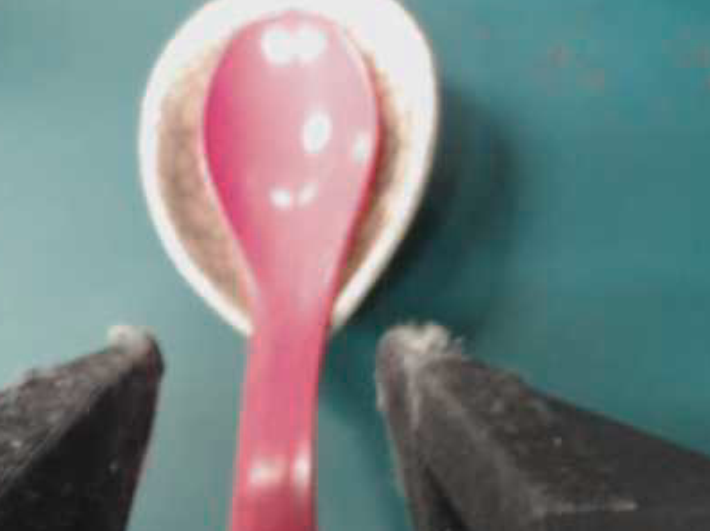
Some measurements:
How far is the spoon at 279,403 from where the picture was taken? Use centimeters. 20.4 centimeters.
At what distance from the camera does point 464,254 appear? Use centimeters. 25.2 centimeters.
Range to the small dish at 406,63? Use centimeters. 25.2 centimeters.
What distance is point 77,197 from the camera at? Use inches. 11.0 inches.
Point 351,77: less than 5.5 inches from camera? No.
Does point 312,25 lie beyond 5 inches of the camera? Yes.
